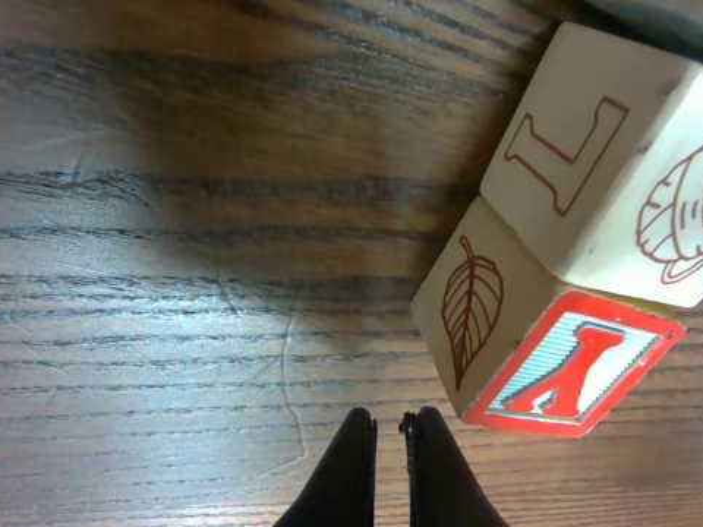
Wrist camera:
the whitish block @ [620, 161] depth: 6 cm.
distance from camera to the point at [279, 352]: 10 cm.
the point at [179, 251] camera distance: 8 cm.
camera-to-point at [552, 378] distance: 7 cm.
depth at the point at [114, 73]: 7 cm.
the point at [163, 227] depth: 8 cm.
